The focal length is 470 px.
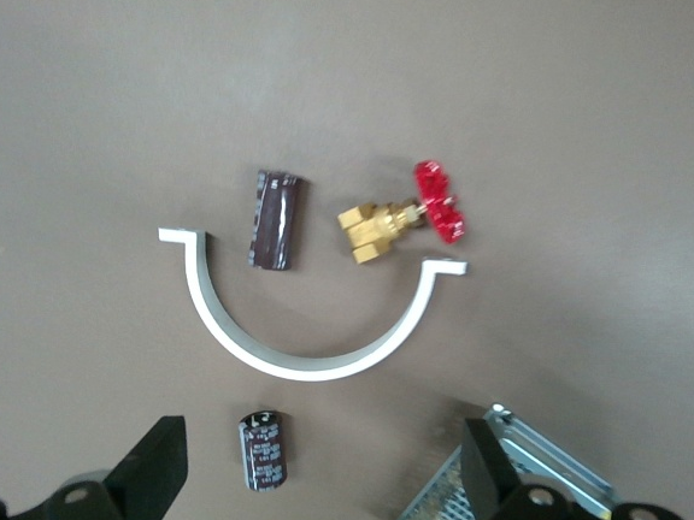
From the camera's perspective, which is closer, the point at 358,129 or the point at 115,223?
the point at 358,129

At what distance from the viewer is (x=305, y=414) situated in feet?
1.106

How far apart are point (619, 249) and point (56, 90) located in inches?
15.48

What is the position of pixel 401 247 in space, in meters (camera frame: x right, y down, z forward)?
(0.037, -0.008, 0.313)

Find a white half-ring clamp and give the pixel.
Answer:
(307, 370)

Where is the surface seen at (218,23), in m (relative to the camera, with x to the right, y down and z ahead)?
(-0.083, -0.154, 0.305)

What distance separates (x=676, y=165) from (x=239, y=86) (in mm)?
285

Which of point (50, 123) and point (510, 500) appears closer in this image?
point (510, 500)

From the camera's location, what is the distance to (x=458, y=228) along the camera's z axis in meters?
0.280

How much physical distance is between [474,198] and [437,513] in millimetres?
213

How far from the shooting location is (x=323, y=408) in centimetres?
33.5

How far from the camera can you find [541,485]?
4.29 inches

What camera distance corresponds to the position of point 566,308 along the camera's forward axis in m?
0.309

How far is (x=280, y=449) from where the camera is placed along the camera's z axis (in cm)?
32.2

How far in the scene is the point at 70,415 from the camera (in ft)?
1.164

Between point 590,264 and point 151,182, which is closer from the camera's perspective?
point 590,264

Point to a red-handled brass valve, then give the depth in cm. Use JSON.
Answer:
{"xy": [404, 219], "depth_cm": 28.5}

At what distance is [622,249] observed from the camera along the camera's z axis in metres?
0.300

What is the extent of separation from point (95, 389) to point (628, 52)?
43.1 cm
